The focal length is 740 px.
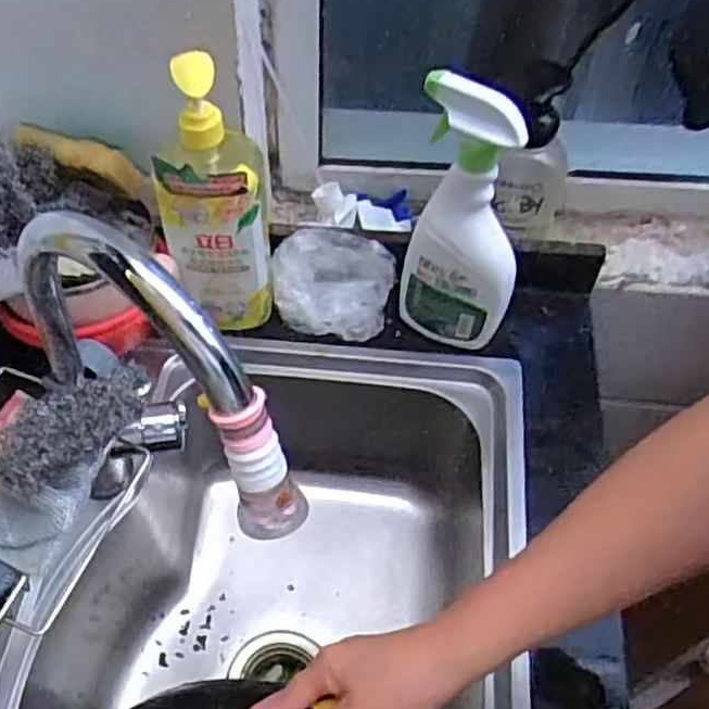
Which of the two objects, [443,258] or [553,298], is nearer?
[443,258]

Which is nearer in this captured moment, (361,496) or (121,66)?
(121,66)

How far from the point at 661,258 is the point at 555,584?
55.4cm

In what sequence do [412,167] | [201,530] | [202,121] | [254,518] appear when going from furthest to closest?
[412,167], [201,530], [202,121], [254,518]

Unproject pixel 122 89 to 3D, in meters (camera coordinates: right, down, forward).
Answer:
(-0.210, -0.234, 0.678)

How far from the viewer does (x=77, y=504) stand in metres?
0.446

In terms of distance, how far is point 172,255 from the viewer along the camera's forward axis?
0.692 meters

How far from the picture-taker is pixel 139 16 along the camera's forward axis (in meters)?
0.630

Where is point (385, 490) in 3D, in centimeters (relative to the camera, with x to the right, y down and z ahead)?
(3.3, 15.1, 82.0)

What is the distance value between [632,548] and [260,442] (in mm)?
202

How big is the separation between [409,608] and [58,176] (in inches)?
21.98

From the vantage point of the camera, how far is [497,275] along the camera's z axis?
69.9cm

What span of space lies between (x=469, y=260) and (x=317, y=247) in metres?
0.164

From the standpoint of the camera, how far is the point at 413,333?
77.0cm

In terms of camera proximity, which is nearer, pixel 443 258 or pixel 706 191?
pixel 443 258

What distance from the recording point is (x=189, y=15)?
648mm

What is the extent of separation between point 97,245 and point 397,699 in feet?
0.955

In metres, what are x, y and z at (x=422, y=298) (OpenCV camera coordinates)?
(0.062, -0.051, 0.733)

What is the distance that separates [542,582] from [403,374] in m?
0.360

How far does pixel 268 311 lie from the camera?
76.9cm

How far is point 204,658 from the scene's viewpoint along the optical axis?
74.1 cm

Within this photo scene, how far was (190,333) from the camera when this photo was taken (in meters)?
0.363

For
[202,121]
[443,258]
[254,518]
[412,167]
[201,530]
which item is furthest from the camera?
[412,167]
